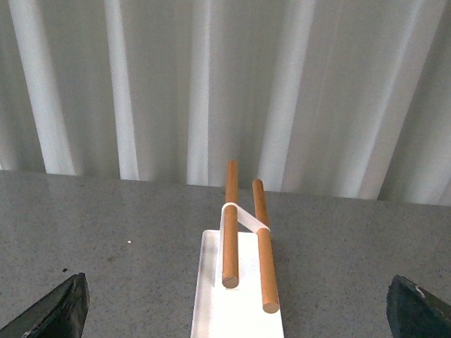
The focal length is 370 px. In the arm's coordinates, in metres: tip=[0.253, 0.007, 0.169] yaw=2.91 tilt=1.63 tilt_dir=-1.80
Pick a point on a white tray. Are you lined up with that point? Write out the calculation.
White tray: at (237, 328)
Spot straight below the gripper: below the picture
Gap right in the picture ~ 0.043 m
Gap up in the picture ~ 0.252 m
Picture right, in the arm's axes = (cos(yaw), sin(yaw)) = (cos(2.91), sin(2.91)) = (-0.973, 0.230)
Picture up, in the arm's axes = (-sin(yaw), cos(yaw)) = (-0.230, -0.973)
Move = gap right * picture right + gap up * picture up = 0.043 * (-0.973, 0.230) + 0.252 * (-0.230, -0.973) = (-0.100, -0.235) m
New position = tip + move = (0.253, 0.007) + (-0.100, -0.235) = (0.153, -0.228) m
Length of the move = sqrt((-0.100)**2 + (-0.235)**2) = 0.255 m
Lined up (within 0.02 m)? 0.255 >= 0.02, so no
